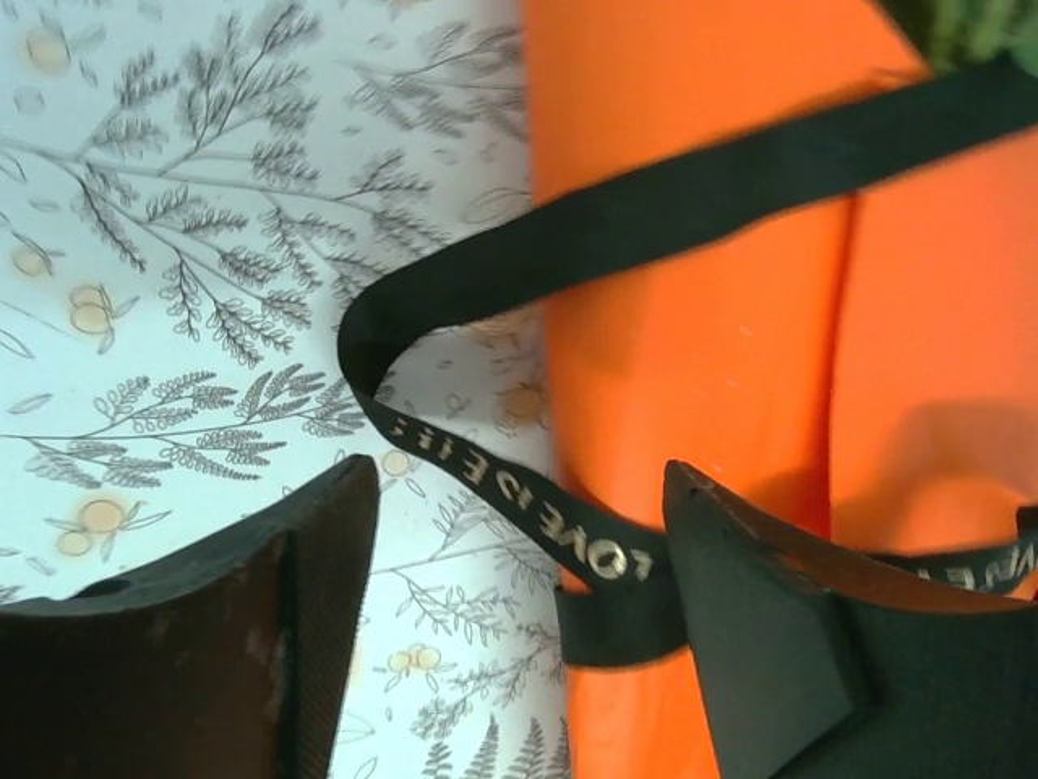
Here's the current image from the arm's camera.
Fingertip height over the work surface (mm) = 74
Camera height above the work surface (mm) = 209
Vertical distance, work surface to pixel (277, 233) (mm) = 0
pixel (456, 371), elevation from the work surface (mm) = 0
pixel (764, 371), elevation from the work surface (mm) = 53
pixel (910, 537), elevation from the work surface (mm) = 57
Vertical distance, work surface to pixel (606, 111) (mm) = 51
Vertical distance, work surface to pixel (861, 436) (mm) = 53
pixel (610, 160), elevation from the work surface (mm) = 51
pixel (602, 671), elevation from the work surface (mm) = 52
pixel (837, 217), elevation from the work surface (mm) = 59
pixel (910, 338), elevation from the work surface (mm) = 56
